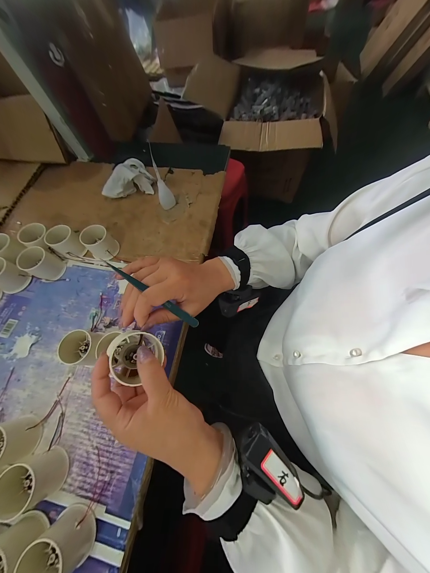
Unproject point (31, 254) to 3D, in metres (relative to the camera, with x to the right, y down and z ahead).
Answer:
(-0.353, -0.062, 0.364)

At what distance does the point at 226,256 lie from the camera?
0.953ft

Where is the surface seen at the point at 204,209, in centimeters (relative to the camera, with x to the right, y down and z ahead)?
(-2.4, -17.9, 43.9)

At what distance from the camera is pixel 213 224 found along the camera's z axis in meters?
0.425

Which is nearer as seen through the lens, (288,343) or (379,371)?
(379,371)

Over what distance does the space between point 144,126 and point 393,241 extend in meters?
1.004

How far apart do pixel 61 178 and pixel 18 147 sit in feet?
0.460

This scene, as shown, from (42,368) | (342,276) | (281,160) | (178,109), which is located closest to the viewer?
(342,276)

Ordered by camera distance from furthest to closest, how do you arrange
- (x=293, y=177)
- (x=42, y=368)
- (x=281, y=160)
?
(x=293, y=177) → (x=281, y=160) → (x=42, y=368)

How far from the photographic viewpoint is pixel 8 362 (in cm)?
32.6

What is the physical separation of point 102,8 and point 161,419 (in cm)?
106.9

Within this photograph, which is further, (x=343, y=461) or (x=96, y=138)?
(x=96, y=138)

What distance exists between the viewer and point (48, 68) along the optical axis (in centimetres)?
38.7

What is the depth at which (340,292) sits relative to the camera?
21.4cm

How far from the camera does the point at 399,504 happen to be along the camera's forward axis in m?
0.133

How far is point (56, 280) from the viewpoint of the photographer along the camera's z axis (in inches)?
15.15

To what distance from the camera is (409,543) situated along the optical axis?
0.122 m

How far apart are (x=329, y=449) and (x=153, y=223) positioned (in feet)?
1.528

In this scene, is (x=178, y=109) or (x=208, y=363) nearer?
(x=208, y=363)

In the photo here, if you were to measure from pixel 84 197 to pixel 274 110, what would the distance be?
1.337 m

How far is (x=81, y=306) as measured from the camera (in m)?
0.362

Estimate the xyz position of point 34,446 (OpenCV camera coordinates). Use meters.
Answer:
(-0.264, 0.235, 0.277)
